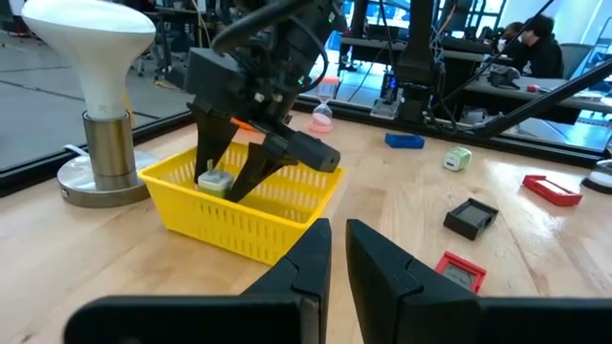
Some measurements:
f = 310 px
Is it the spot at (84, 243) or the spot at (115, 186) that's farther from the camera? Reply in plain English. The spot at (115, 186) is deeper.
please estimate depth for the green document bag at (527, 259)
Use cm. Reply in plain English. I can't see the green document bag here.
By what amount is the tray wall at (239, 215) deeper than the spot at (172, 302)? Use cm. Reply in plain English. I'd say 19.2 centimetres.
